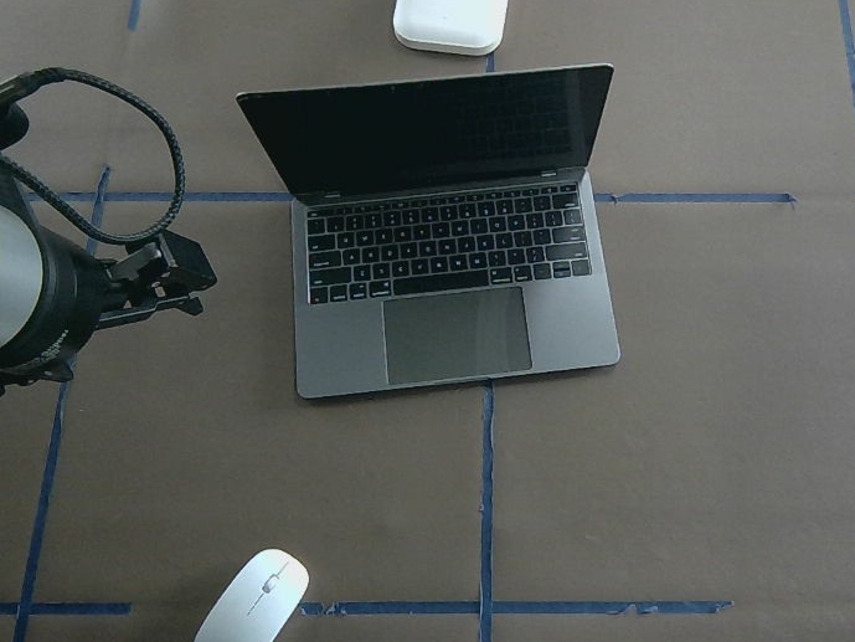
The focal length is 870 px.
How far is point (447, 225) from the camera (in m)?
0.87
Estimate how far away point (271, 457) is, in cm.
79.9
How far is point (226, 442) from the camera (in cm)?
80.6
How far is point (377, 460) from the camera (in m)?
0.80
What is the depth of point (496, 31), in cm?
96.4
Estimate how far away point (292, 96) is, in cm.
89.6
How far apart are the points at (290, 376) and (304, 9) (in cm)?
43.1
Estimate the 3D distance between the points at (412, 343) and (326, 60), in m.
0.35
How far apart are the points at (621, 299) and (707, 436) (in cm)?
15.5
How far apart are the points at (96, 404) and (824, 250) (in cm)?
72.9
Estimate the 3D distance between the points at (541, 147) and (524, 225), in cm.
8.7
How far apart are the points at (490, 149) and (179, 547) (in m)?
0.48
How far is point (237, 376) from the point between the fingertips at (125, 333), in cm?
26.7
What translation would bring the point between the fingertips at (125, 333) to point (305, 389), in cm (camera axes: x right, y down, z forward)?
5.7, 6.2, 25.5
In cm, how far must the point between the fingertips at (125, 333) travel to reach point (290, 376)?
27.1
